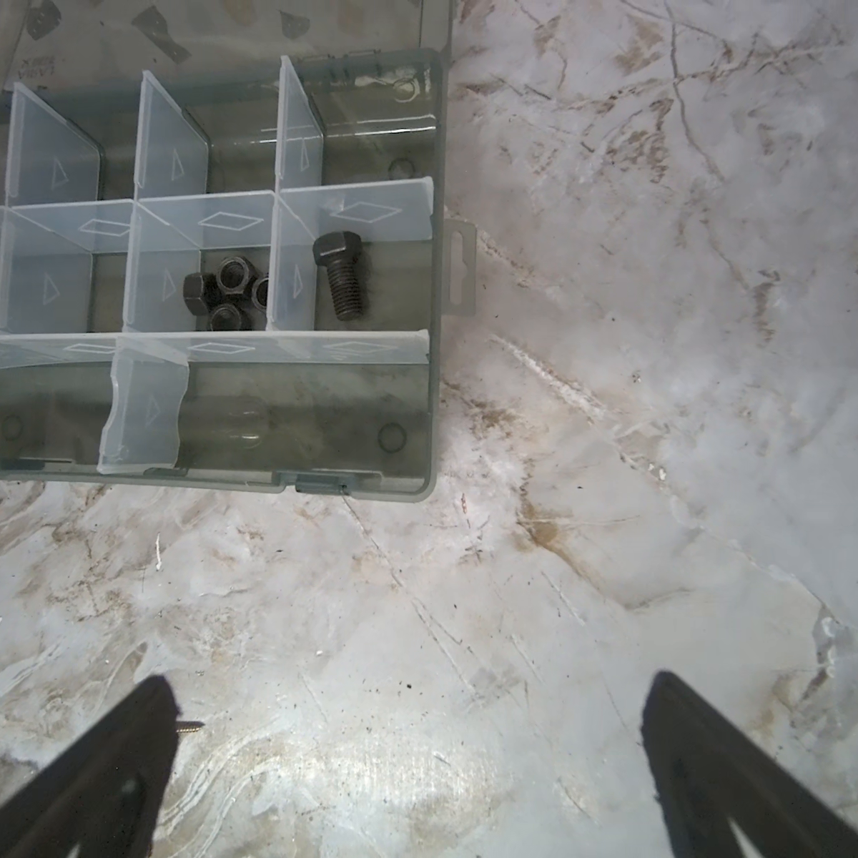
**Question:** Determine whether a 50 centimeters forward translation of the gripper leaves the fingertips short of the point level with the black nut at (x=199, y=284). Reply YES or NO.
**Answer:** NO

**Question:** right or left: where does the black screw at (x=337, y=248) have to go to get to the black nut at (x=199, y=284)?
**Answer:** left

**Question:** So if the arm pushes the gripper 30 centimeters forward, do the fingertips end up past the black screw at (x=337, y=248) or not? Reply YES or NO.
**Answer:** YES

